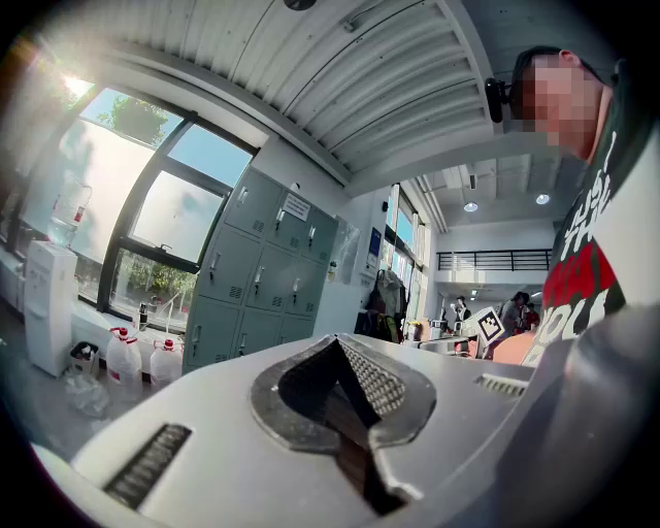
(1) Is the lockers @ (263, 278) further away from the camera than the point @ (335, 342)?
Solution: Yes
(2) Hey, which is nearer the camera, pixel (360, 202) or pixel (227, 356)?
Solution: Pixel (227, 356)
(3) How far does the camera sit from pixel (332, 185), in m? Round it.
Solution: Approx. 2.1 m
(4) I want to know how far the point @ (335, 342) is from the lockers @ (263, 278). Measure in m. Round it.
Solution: Approx. 1.0 m
